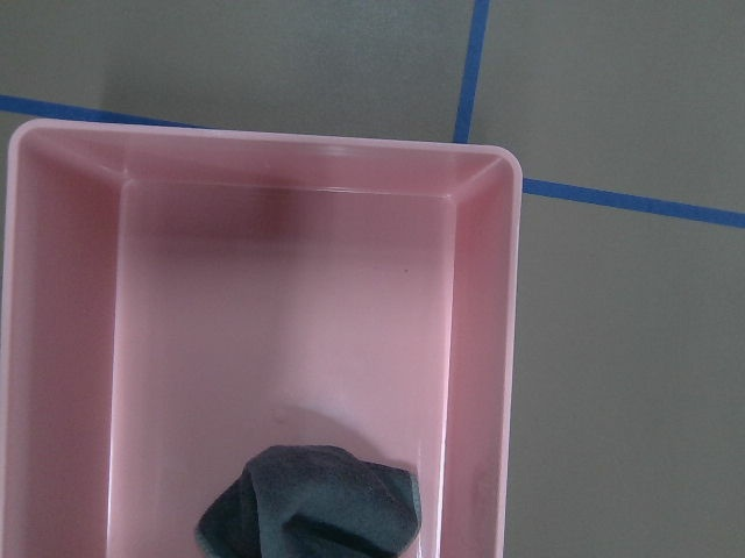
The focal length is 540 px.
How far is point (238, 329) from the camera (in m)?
0.36
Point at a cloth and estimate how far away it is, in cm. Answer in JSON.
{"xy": [316, 507], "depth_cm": 31.2}
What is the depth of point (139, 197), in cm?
35.2
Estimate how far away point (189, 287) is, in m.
0.35
